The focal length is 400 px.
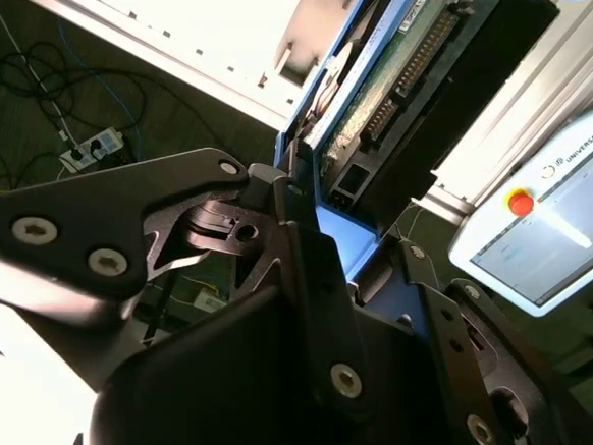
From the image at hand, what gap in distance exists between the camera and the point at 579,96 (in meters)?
0.483

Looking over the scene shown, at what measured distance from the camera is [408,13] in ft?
0.424

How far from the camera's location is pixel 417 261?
0.411ft

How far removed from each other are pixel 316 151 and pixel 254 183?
4.6cm

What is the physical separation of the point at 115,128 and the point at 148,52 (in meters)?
1.013

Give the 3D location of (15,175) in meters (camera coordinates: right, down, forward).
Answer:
(-1.002, -0.168, 1.430)

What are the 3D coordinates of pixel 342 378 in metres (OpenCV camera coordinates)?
(0.008, 0.026, 0.068)

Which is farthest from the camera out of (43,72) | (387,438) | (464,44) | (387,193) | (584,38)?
(43,72)

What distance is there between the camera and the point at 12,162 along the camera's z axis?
140.8 centimetres

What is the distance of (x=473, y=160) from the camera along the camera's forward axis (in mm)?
528

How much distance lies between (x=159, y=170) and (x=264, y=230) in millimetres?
34

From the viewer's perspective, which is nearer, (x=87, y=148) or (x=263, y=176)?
(x=263, y=176)

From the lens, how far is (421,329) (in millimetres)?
95

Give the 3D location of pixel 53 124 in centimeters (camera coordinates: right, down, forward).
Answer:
(-82.3, -33.1, 135.2)

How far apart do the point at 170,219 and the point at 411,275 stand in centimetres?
6.8

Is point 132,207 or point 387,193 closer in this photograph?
point 132,207

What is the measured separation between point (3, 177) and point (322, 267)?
171.5cm

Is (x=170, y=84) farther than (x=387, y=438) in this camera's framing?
Yes

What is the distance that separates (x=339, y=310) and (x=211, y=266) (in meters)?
1.602

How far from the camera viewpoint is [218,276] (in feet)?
5.458

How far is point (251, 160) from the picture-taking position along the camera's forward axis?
55.79 inches

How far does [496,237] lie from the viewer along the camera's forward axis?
0.554 m

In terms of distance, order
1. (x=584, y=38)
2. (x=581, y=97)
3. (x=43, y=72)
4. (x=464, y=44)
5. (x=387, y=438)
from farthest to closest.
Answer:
(x=43, y=72), (x=581, y=97), (x=584, y=38), (x=464, y=44), (x=387, y=438)
